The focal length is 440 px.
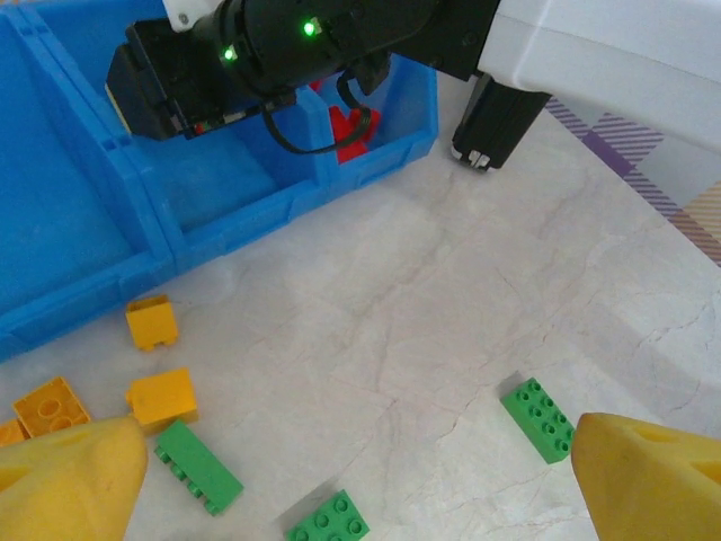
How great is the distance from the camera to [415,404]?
14.67 inches

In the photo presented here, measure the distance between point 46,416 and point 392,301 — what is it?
0.922ft

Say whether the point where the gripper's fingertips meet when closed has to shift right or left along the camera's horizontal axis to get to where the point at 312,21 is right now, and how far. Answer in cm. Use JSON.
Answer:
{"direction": "left", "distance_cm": 2.0}

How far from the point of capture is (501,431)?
37.7 centimetres

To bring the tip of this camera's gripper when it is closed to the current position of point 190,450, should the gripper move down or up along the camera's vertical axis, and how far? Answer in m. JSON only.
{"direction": "down", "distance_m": 0.081}

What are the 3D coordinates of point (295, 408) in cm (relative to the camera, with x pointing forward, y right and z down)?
(34.7, -4.6, 10.7)

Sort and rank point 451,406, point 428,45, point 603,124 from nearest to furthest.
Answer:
point 428,45 < point 451,406 < point 603,124

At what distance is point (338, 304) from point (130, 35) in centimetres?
25.4

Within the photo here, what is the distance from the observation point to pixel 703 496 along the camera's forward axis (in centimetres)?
6.0

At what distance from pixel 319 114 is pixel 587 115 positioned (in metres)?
0.519

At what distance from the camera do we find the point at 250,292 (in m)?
0.391

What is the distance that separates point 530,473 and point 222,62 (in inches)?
14.83

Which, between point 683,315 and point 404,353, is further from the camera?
point 683,315

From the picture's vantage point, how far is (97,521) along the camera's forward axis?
3.03 inches

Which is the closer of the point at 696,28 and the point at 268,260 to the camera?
the point at 696,28

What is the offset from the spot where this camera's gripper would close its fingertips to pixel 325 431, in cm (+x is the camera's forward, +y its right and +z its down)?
(25.1, -2.3, 8.9)

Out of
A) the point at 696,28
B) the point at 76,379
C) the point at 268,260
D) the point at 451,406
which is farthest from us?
the point at 268,260

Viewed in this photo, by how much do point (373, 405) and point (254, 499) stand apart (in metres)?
0.114

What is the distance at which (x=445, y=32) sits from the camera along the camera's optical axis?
178 mm

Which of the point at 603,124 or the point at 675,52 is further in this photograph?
the point at 603,124

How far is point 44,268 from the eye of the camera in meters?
0.354

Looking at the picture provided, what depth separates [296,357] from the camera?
370mm

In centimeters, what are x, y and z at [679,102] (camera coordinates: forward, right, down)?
(16.3, 12.1, -6.3)

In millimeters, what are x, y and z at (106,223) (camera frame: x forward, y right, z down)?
(388, -219, -43)

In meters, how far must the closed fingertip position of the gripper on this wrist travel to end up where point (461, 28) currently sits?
0.161

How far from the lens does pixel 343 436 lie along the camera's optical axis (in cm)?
34.5

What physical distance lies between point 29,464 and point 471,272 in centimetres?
43.0
